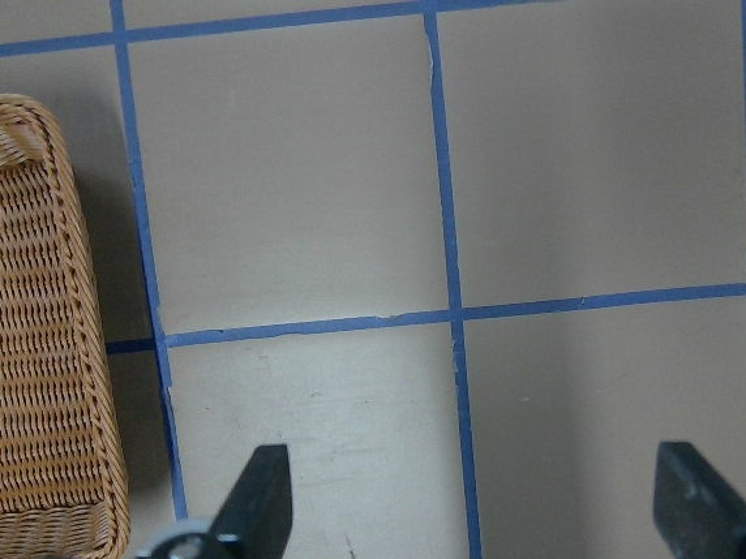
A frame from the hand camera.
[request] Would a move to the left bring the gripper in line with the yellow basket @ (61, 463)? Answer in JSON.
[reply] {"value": true}
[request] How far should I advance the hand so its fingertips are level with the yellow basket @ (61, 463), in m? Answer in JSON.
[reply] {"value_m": 0.283}
